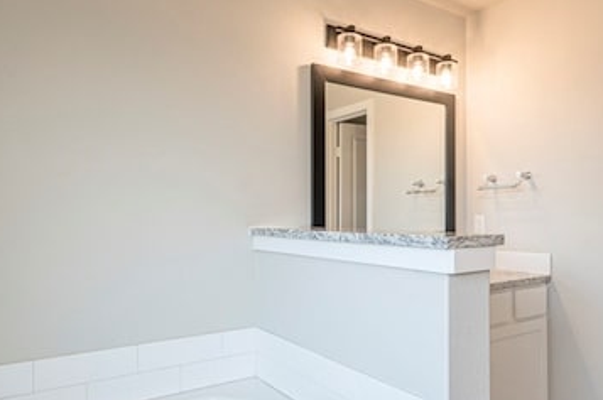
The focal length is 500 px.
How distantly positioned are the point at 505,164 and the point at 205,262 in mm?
1756

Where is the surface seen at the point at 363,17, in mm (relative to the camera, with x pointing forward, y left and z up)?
(2587, -331, 924)

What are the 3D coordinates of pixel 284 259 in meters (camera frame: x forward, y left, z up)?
(1.99, 0.06, -0.24)

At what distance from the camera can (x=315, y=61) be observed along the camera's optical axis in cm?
242

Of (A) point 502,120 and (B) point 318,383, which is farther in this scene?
(A) point 502,120

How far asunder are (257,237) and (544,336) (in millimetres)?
1583

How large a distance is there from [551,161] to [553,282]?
2.10 feet

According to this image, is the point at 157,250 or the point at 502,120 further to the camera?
the point at 502,120

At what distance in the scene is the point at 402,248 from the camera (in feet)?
4.42

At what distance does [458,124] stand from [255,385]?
1884 millimetres

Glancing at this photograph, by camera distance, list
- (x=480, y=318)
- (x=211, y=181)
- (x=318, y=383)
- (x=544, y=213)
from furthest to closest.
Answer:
(x=544, y=213) → (x=211, y=181) → (x=318, y=383) → (x=480, y=318)

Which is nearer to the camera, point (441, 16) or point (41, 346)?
point (41, 346)

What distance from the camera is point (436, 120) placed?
281 cm

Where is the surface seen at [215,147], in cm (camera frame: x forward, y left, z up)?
(215, 35, 21)

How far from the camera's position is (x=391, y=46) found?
258cm

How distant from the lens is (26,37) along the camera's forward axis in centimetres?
183

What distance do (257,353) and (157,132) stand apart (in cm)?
101

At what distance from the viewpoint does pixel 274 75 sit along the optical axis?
2306mm

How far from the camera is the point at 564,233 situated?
7.96 ft

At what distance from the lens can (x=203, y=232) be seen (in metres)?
2.10

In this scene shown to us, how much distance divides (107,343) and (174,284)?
0.32m

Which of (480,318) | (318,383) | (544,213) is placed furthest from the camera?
(544,213)

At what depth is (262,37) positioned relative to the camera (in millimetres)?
2283
